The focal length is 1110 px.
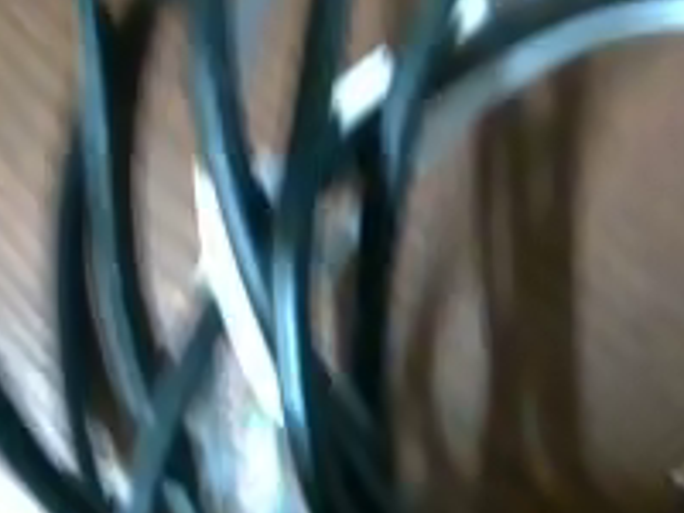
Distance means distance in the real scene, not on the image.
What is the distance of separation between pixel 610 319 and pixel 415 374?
0.083 ft

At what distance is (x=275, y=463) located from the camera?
142mm

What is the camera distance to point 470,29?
0.449 ft

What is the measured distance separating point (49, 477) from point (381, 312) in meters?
0.05

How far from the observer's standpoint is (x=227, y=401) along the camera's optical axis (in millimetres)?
142

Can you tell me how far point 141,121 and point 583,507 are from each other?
0.259 feet

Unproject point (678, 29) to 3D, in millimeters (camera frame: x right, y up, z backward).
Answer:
(42, 29, -149)

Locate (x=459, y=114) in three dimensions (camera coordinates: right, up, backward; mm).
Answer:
(15, 18, -148)

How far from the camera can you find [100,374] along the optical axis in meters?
0.15

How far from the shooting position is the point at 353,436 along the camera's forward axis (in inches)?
4.95

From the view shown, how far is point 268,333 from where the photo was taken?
0.409 feet

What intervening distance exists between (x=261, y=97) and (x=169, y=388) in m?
0.04

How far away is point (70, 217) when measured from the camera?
15.7cm

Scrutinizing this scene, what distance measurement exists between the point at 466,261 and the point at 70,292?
0.06m

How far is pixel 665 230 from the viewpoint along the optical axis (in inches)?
5.69

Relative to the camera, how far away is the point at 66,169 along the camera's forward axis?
6.23 inches

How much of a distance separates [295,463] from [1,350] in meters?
0.06

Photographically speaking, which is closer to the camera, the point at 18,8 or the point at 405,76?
the point at 405,76

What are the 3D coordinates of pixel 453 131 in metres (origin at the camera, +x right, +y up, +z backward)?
(0.014, 0.016, -0.150)
